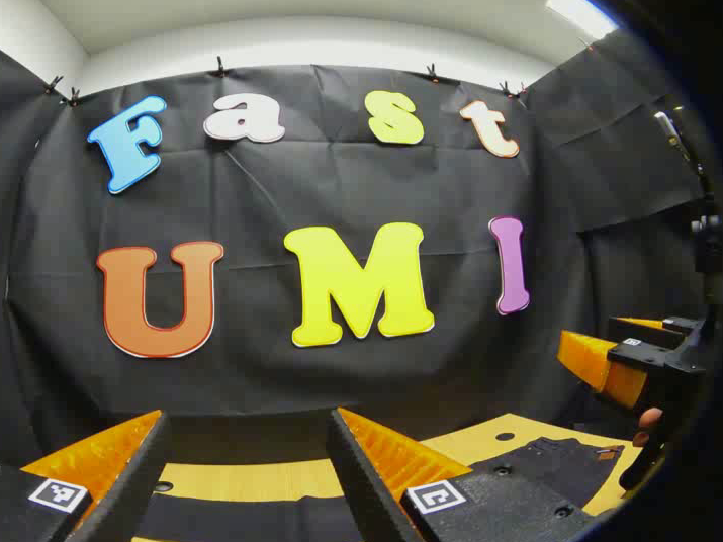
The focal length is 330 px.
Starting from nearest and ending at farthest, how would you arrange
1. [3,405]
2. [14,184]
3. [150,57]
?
1. [3,405]
2. [14,184]
3. [150,57]

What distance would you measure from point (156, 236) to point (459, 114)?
3.362 feet

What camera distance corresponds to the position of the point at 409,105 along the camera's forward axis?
904 mm

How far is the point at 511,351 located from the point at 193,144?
1.118m

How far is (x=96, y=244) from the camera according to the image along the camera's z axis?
1.873 feet

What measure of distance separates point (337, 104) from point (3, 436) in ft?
4.399

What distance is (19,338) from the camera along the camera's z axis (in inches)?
16.28

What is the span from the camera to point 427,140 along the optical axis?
35.37 inches

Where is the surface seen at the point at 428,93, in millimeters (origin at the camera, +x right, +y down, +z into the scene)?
(278, -664, 938)

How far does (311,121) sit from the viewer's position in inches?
32.53

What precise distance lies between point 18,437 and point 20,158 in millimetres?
853

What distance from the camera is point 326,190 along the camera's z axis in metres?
0.771

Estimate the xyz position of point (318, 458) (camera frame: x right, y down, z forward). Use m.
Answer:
(-0.069, 0.515, 0.666)

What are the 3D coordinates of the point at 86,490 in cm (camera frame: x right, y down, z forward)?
(-6.4, 6.7, 4.1)

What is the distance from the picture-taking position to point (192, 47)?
97.4cm

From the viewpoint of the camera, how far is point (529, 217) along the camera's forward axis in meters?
0.969

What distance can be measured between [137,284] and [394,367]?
2.086ft

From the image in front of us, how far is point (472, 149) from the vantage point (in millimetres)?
944

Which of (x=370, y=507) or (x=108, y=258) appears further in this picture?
(x=108, y=258)

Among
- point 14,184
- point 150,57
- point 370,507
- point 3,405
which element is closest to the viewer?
point 370,507

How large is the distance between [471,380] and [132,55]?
2.019 m

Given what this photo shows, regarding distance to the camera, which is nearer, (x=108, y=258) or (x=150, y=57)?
(x=108, y=258)
